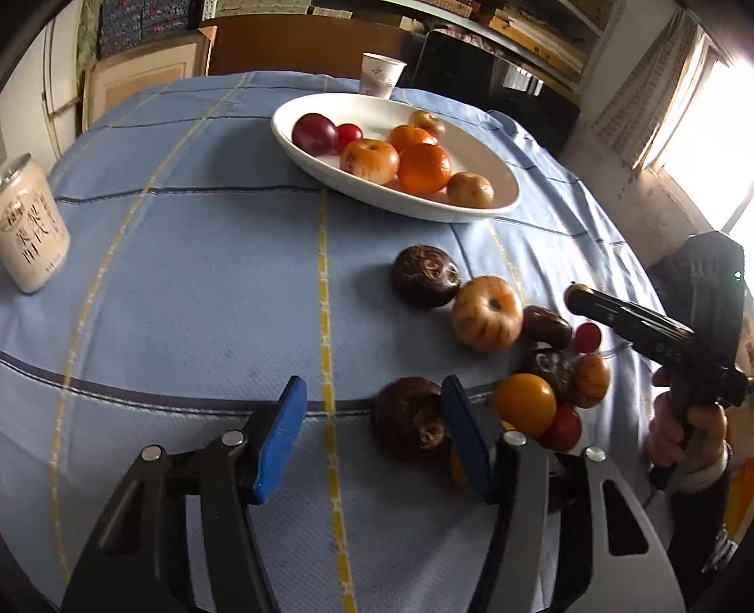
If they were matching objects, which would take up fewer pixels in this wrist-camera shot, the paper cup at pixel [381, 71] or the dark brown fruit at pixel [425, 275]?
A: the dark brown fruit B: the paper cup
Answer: B
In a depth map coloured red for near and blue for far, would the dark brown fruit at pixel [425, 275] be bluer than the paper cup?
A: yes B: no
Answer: B
